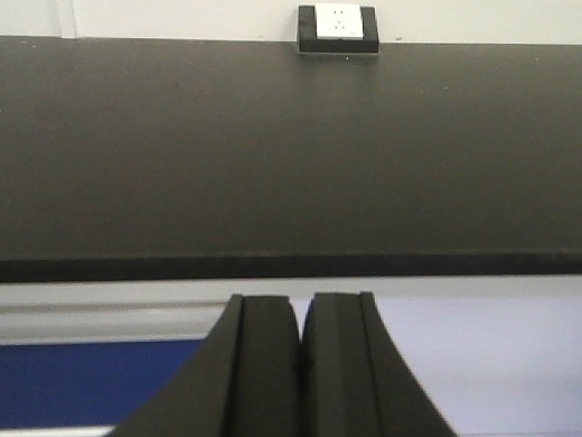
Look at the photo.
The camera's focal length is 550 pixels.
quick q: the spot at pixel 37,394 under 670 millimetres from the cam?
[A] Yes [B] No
A
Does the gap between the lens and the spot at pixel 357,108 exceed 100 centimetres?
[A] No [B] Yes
A
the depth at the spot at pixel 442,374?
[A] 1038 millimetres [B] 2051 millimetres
A
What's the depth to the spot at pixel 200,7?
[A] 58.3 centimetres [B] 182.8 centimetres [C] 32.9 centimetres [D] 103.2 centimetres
D
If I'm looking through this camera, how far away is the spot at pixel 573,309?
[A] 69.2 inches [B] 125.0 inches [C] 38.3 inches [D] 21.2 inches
C
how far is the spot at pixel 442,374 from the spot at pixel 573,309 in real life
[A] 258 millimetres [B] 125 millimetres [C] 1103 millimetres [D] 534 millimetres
A
